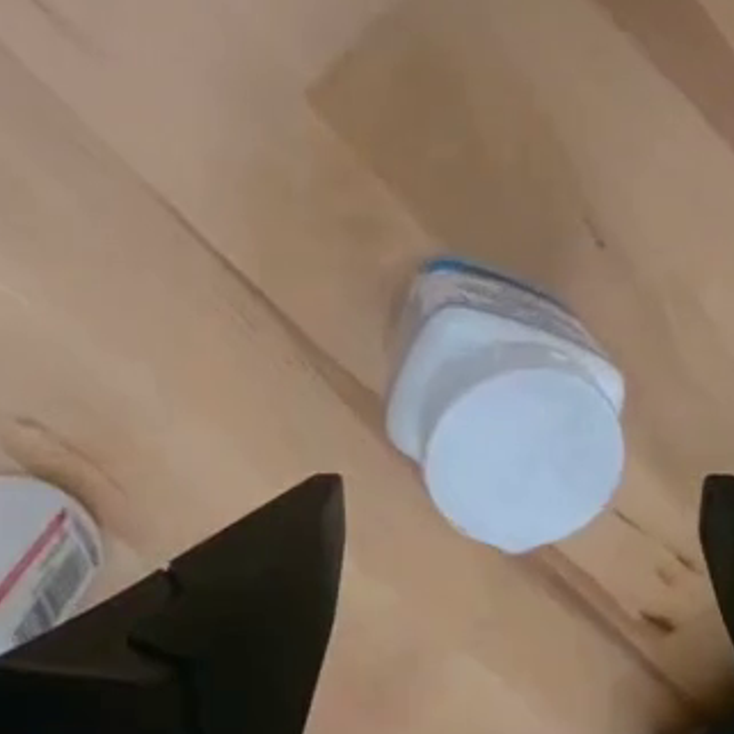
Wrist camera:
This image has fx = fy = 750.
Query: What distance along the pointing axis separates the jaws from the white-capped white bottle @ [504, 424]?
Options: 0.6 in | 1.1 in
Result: 1.1 in
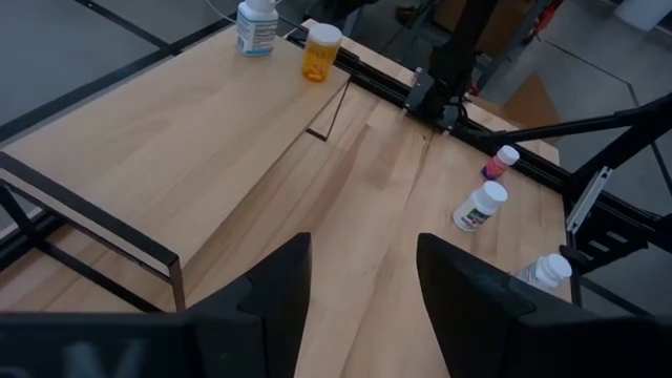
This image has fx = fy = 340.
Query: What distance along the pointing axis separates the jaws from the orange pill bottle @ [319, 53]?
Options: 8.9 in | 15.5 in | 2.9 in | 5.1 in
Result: 15.5 in
